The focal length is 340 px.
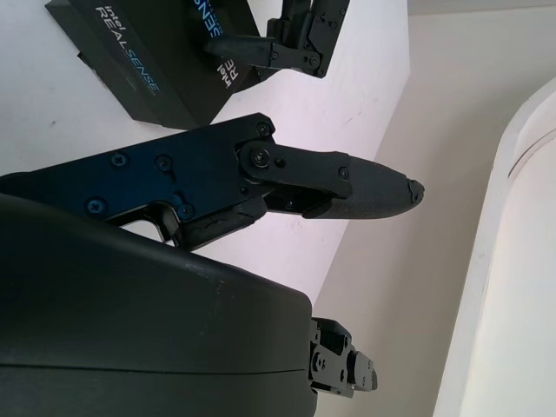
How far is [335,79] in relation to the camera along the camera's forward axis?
0.55 meters

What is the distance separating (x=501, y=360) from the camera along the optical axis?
2.343ft

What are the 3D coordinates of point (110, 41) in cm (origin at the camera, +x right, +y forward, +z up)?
(-10.0, 19.4, 9.6)

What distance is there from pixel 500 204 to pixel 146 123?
2.412ft

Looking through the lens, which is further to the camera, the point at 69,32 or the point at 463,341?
the point at 463,341

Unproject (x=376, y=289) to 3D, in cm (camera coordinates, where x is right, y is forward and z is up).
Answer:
(22.0, 82.4, -19.3)

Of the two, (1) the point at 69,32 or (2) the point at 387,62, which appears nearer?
(1) the point at 69,32

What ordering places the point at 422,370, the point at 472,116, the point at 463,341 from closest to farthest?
1. the point at 463,341
2. the point at 422,370
3. the point at 472,116

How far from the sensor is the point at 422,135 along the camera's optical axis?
99.0 cm

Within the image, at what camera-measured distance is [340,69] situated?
21.69 inches

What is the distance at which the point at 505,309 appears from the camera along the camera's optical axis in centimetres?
76.0

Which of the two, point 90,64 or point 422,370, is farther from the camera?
point 422,370

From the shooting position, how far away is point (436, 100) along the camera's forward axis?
1.04 meters

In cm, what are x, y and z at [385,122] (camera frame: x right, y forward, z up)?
(23.8, 81.3, 20.9)

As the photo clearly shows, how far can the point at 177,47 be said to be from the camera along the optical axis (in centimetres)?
20.5

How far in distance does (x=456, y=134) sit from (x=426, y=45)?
398 millimetres

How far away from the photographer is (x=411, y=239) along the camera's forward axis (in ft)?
2.82

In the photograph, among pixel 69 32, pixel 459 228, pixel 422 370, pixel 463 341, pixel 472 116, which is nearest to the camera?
pixel 69 32

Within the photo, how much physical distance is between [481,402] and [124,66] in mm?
839

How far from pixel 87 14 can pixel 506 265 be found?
0.92 meters

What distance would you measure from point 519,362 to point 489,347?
0.06 metres

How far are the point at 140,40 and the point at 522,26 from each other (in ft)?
4.41

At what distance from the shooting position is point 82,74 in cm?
22.4
